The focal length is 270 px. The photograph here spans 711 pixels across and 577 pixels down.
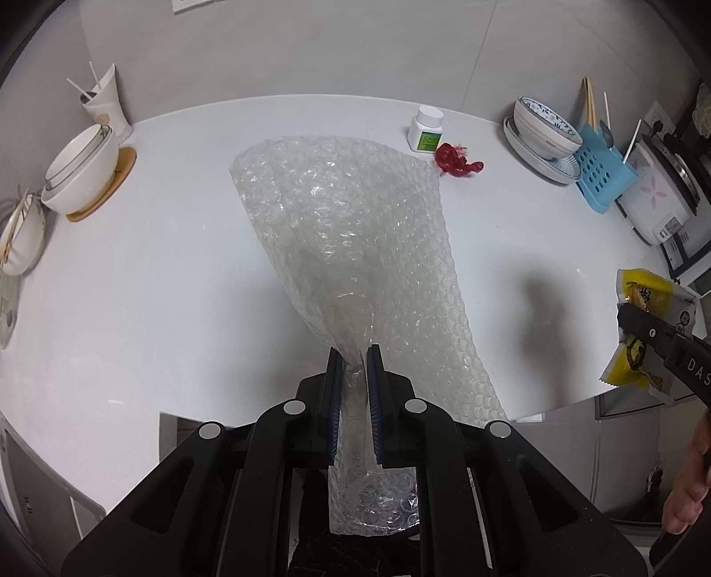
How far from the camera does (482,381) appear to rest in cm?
22.2

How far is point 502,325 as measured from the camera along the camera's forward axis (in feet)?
0.839

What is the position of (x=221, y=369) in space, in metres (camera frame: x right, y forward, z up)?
(-0.118, 0.218, -0.070)

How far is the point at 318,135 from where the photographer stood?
359mm

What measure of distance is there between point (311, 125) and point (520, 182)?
35.1 centimetres

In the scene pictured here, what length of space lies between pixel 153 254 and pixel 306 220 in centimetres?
25.5

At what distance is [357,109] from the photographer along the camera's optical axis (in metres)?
0.401

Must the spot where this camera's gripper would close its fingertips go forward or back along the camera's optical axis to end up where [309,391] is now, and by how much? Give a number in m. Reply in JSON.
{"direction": "back", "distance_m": 0.042}

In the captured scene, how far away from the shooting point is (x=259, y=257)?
266 mm

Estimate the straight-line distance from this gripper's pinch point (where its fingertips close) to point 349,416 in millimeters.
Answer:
28

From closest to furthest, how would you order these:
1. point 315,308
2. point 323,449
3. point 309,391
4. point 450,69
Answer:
point 323,449 → point 309,391 → point 315,308 → point 450,69

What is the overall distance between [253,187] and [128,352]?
0.782ft

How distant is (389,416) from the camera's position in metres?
0.075

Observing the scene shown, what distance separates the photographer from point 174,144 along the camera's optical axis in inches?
13.65

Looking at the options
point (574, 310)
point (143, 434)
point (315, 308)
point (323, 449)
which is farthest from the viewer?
point (574, 310)

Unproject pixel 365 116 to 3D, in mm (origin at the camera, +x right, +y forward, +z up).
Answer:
(21, 391, 294)

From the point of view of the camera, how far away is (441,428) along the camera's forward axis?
6.6cm

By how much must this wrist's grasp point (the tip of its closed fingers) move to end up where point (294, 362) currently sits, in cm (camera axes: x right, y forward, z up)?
(-5.0, 9.7, -2.6)

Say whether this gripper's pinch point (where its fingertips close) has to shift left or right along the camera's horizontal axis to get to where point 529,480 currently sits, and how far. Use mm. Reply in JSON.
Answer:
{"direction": "right", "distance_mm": 44}

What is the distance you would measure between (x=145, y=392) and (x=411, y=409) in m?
0.263

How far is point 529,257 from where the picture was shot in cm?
29.7

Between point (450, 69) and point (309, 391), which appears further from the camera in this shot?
point (450, 69)

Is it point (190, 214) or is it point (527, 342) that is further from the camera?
point (190, 214)

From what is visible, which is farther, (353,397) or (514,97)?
(514,97)

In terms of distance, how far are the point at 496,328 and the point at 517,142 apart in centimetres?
34.5

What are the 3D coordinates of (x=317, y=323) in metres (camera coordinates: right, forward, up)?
(-0.016, 0.121, -0.014)
